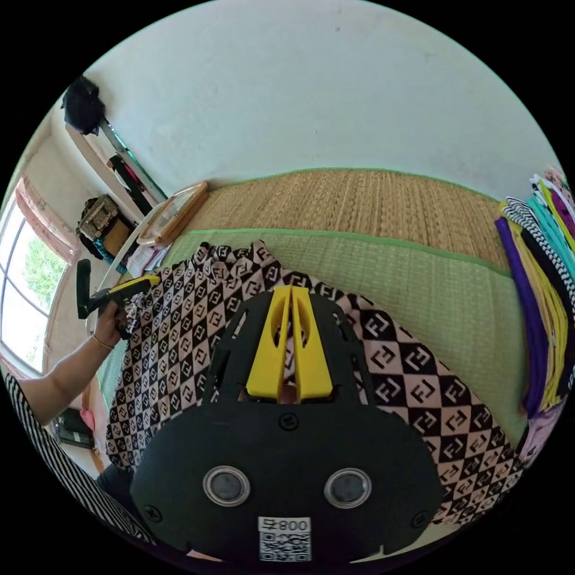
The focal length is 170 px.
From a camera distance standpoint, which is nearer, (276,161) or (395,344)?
(395,344)

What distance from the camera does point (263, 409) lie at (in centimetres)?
4.7

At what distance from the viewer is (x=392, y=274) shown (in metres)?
0.242

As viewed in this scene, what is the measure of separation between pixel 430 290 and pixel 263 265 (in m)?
0.289

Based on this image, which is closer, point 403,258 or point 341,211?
point 403,258

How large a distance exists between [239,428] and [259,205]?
0.513 meters

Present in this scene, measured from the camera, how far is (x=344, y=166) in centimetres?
41.7

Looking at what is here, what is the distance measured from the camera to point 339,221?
0.327 metres

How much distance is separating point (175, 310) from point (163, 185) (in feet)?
3.219

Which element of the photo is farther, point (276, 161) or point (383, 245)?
point (276, 161)

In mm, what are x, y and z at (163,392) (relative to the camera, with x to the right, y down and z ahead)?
(-276, 220, 264)

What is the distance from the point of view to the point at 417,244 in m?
0.247

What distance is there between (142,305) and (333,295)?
0.560 meters

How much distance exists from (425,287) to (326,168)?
0.454m

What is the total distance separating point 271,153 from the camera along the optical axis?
0.464 metres

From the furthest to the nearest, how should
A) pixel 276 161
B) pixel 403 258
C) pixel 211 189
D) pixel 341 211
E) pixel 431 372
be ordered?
pixel 211 189 → pixel 276 161 → pixel 341 211 → pixel 403 258 → pixel 431 372

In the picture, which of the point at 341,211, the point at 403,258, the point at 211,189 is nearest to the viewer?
the point at 403,258

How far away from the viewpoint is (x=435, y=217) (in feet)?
0.837

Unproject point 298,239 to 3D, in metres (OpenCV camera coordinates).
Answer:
(0.016, -0.103, 0.339)

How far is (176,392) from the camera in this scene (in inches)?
10.03

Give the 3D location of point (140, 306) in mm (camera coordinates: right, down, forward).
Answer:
(-481, 54, 413)

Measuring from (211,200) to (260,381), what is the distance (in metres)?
0.768

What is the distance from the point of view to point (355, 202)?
337mm
